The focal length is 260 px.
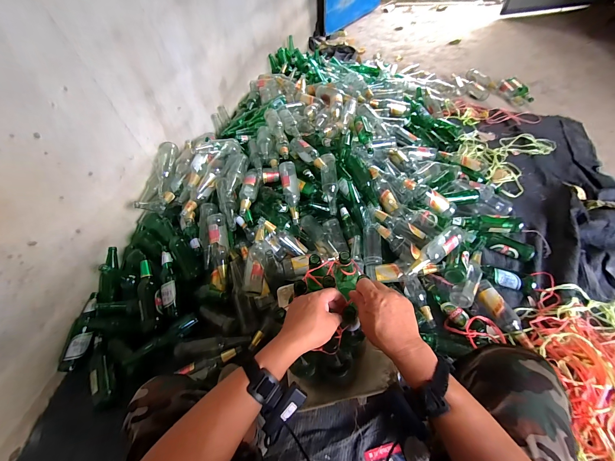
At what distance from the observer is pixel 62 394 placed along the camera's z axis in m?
0.87

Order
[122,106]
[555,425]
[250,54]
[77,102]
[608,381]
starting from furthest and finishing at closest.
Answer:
[250,54] > [122,106] > [77,102] > [608,381] > [555,425]

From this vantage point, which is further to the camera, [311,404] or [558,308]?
[558,308]

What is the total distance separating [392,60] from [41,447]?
9.512 ft

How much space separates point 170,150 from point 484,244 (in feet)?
4.44

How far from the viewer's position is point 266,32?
69.11 inches

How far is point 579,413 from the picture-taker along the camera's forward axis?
26.38 inches

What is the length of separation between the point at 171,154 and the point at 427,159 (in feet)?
3.94

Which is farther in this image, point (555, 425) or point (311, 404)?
point (311, 404)

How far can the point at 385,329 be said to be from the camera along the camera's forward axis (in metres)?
0.40

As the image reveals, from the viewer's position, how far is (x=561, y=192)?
1.15 metres

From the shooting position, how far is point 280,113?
4.232 feet

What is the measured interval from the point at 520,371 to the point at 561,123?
184.2 cm

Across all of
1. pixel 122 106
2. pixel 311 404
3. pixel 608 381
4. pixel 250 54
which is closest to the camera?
pixel 311 404

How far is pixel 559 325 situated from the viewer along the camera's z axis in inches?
32.63

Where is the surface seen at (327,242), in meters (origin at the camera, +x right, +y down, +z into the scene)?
(0.078, 0.047, 1.030)

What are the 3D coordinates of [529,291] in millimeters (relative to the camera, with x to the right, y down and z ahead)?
(791, 217, 922)

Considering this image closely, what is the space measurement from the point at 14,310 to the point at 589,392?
1608mm

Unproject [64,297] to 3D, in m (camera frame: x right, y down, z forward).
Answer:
(-0.824, 0.227, 0.881)

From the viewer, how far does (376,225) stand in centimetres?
99.9

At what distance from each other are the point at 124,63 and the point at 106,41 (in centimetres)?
7.3

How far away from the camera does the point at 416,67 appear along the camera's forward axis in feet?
6.41

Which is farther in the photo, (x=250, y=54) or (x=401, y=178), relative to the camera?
(x=250, y=54)
